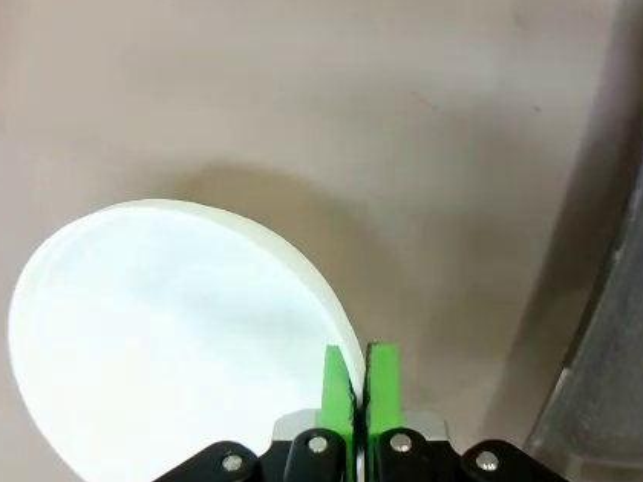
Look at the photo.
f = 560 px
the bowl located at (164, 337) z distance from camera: 16.5 cm
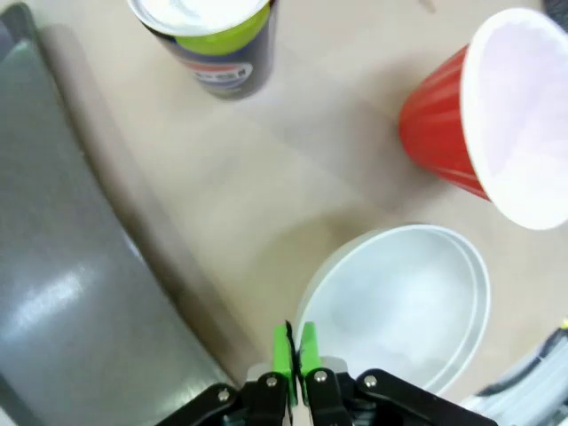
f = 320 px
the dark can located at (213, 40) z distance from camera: 8.4 cm
